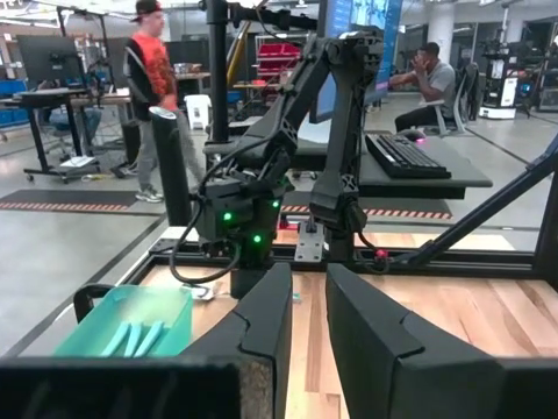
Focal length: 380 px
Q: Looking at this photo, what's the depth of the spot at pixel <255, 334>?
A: 6.4cm.
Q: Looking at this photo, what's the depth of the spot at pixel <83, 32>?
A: 494.3cm.
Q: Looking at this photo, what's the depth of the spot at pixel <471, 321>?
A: 56.2cm.
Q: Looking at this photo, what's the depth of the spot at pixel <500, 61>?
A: 516.0cm.
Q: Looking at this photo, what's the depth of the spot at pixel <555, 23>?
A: 483.2cm.
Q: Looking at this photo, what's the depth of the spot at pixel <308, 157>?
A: 104.6cm.
